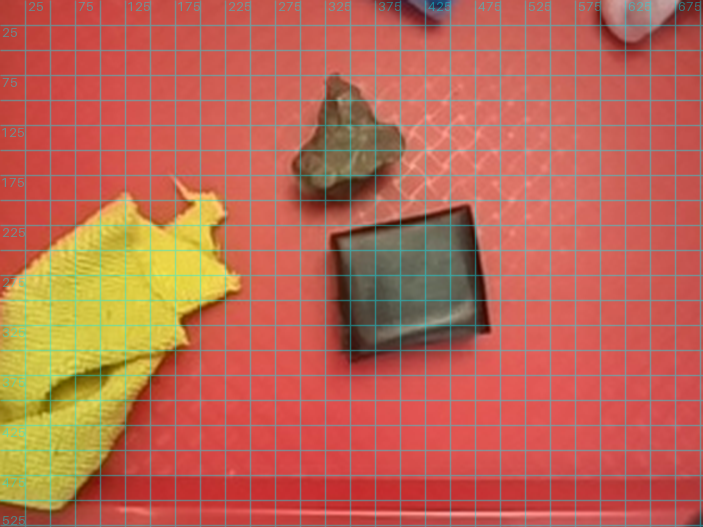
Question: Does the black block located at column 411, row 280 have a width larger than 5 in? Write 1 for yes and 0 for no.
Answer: 0

